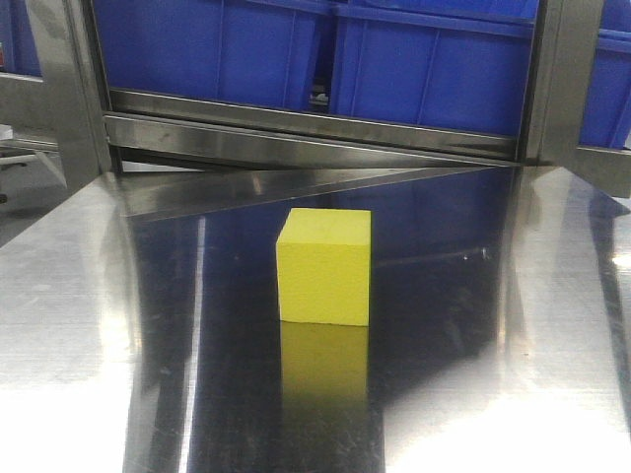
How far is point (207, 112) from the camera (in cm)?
68.0
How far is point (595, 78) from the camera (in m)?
0.699
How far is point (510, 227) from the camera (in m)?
0.734
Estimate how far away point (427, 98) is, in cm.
70.7
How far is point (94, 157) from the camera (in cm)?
65.7
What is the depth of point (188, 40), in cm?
70.2
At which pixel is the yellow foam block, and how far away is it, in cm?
(323, 254), 30.7 cm
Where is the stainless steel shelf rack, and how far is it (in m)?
(191, 179), 0.680 m
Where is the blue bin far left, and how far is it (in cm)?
(20, 56), 71.3 cm
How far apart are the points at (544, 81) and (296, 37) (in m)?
0.343
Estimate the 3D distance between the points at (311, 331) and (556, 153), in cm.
48.9
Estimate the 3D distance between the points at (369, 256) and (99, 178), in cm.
49.8
